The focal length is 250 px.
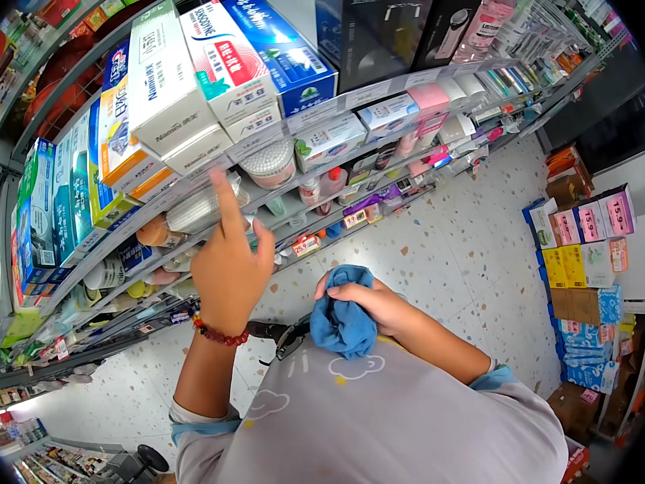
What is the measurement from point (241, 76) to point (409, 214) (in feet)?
4.65

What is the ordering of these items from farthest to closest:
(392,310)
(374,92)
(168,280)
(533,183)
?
(533,183)
(168,280)
(392,310)
(374,92)

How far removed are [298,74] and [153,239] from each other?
0.27 meters

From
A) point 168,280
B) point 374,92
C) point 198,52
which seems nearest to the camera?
point 198,52

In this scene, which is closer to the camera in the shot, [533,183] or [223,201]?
[223,201]

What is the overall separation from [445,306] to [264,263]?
1.39 m

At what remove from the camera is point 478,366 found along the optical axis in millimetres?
302

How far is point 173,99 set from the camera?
0.12 metres

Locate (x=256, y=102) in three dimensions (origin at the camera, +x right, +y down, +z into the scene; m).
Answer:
(-0.049, -0.106, 0.162)

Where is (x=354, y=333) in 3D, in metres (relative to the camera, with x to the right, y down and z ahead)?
(0.039, 0.109, 0.282)

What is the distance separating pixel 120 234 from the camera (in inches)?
7.94

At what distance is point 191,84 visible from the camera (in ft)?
0.40

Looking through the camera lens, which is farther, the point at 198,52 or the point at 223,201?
the point at 223,201

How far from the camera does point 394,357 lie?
284mm

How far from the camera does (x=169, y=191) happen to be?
0.20 m

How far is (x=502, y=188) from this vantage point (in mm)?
1409

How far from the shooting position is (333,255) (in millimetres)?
1398

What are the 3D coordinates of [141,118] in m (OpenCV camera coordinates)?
(-0.122, -0.084, 0.120)

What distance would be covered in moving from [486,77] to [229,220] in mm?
690

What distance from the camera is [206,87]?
13.9 centimetres

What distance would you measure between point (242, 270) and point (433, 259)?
4.486ft

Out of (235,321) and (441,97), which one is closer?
(235,321)

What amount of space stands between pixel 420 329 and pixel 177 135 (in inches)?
13.83
